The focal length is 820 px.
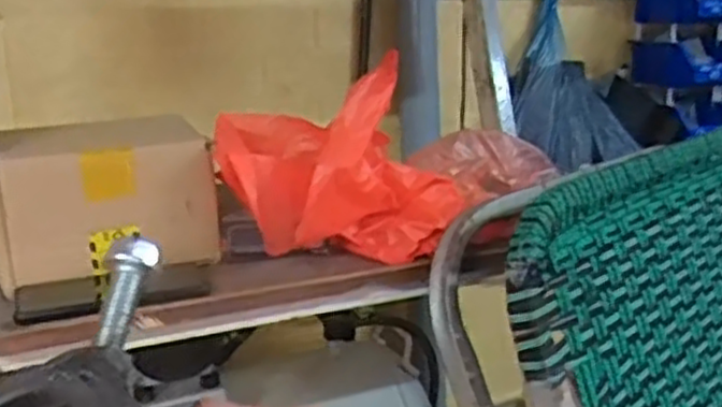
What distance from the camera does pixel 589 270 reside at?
29.64 inches

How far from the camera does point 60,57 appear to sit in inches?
49.55

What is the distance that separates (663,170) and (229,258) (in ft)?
1.576

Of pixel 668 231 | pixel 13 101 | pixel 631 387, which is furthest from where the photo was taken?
pixel 13 101

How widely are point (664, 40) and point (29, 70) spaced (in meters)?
1.114

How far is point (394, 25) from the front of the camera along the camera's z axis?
4.514ft

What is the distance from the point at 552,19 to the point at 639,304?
85.4cm

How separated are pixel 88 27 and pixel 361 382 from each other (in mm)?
691

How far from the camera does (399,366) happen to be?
4.357 ft

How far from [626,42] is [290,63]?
2.287 feet

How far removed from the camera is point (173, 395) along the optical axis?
1116 mm

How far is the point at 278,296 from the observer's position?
29.84 inches

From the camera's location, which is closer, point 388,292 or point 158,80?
point 388,292

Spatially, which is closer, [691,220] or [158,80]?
[691,220]

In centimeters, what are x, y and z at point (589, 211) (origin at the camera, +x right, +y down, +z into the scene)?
(21.8, 0.7, 76.6)

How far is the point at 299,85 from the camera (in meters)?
1.435

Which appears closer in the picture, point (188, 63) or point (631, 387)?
point (631, 387)

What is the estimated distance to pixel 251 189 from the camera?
2.461ft

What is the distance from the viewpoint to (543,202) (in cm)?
71.9

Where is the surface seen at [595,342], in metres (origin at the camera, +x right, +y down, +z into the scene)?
(0.215, 0.127, 0.735)

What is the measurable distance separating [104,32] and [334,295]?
70.5cm

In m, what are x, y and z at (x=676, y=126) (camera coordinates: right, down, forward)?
(0.631, -0.155, 1.600)

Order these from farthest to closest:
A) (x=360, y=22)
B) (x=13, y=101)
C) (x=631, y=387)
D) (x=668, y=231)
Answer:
(x=360, y=22) → (x=13, y=101) → (x=668, y=231) → (x=631, y=387)
